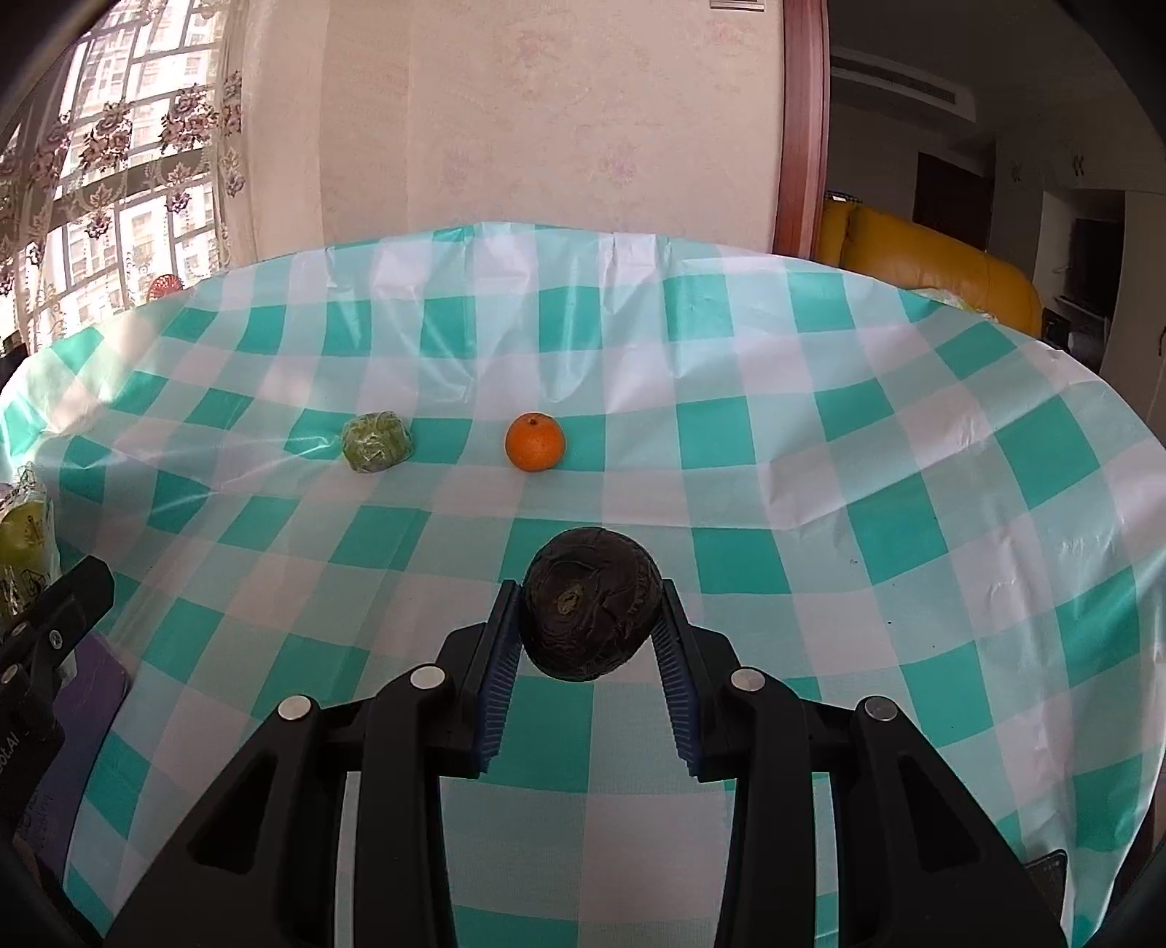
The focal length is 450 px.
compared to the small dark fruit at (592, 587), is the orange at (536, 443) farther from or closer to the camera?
farther
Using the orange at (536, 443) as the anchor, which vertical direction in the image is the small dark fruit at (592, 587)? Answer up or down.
down
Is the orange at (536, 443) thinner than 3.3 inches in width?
yes
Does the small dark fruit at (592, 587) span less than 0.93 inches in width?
no
